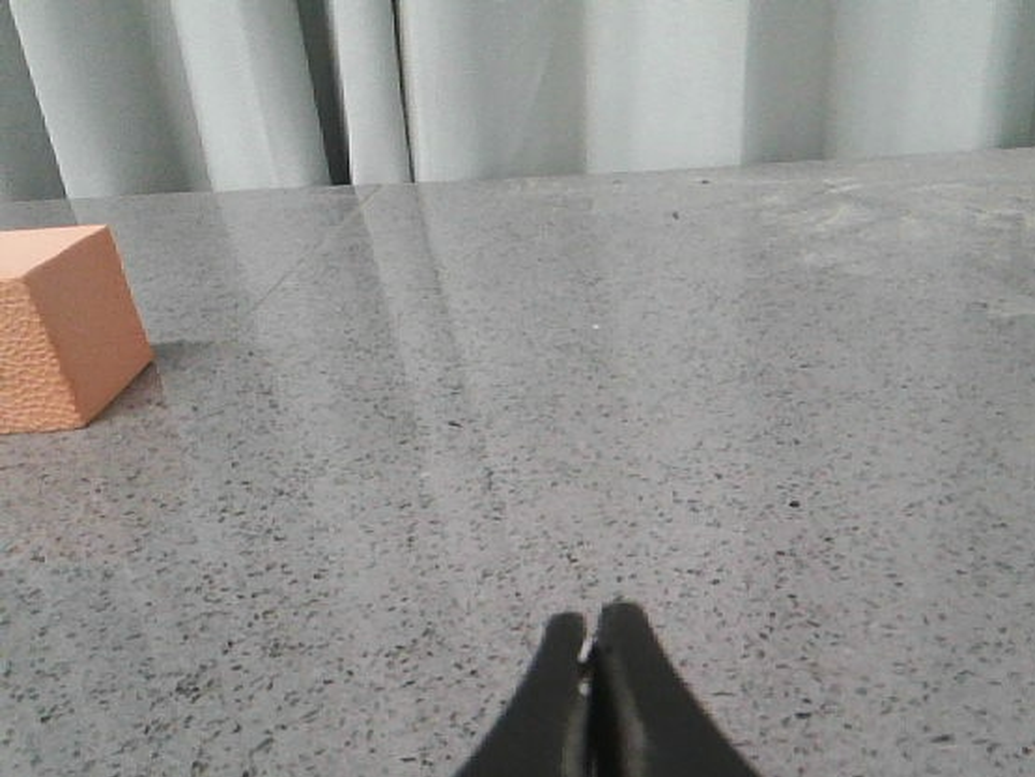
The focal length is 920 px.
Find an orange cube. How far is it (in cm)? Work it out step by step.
Position in the image: (64, 324)
Edge pixels: (76, 226), (76, 428)
Apparent size = 428 − 226 = 202 px
True size ≈ 7.9 cm
Depth = focal length × true size ÷ apparent size = 920 × 7.9 ÷ 202 = 36.0 cm
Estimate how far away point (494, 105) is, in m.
0.628
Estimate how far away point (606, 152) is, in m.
0.646
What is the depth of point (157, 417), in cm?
35.2
